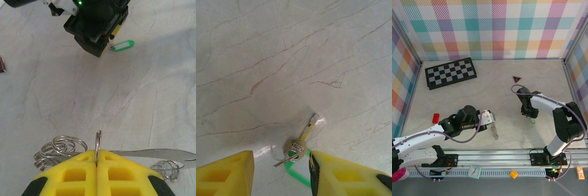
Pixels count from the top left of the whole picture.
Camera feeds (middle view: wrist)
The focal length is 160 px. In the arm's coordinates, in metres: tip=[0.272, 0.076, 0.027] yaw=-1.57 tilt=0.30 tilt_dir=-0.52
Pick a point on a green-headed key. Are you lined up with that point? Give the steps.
Green-headed key: at (298, 145)
Where the gripper would land: (277, 145)
Gap right in the image ≈ 0.013 m
Gap up in the image ≈ 0.001 m
Image right, in the arm's axes = (cos(yaw), sin(yaw)) = (cos(-1.57), sin(-1.57)) = (0.001, -1.000)
Image up, in the arm's axes = (-sin(yaw), cos(yaw)) = (1.000, 0.001)
Move = gap right × image right + gap up × image up = 0.013 × (0.001, -1.000) + 0.001 × (1.000, 0.001) = (0.001, -0.013) m
Goal = tip + move = (0.272, 0.076) + (0.001, -0.013) = (0.273, 0.063) m
Length of the move = √(0.001² + (-0.013)²) = 0.013 m
Lined up (within 0.02 m)? 0.013 < 0.02, so yes
